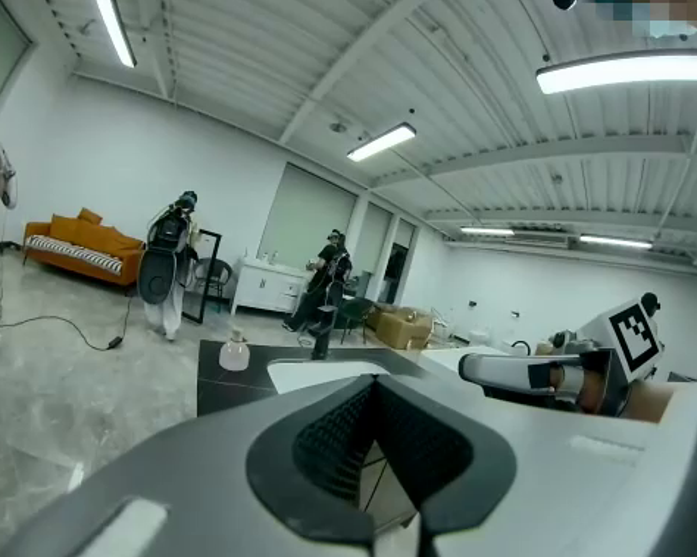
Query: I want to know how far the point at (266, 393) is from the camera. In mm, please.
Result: 478 mm
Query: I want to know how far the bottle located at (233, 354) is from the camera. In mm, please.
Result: 520 mm
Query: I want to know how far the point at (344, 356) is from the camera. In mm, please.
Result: 842 mm
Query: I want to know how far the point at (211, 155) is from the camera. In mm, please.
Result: 2803 mm
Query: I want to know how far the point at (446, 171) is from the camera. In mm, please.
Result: 2646 mm
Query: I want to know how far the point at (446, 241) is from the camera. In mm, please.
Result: 4816 mm
